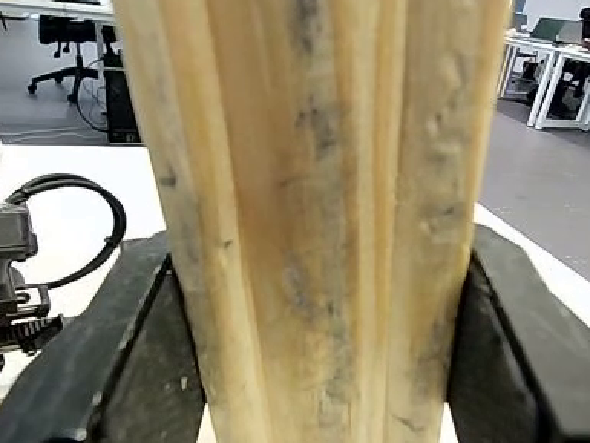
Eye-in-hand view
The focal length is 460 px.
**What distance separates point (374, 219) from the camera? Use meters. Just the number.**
0.06

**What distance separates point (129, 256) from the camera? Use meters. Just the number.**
0.08

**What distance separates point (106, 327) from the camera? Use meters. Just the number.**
0.06

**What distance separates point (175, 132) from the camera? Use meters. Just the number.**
0.06

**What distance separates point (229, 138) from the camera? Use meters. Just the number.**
0.06

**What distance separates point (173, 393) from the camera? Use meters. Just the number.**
0.07

